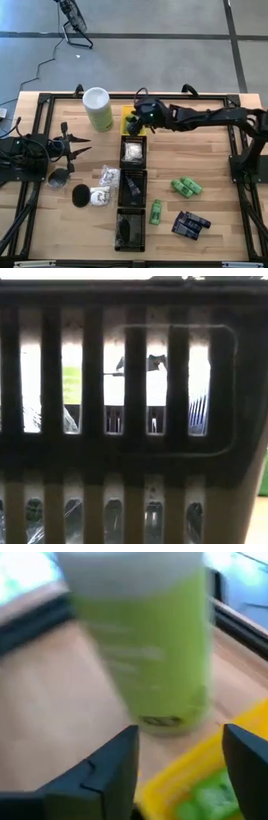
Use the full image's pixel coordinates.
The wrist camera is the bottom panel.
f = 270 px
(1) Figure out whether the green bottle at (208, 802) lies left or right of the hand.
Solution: Relative to the gripper, the green bottle at (208, 802) is on the right.
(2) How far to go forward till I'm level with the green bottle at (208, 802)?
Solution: Along where the gripper points, the separation between its tips and the green bottle at (208, 802) is 2.4in.
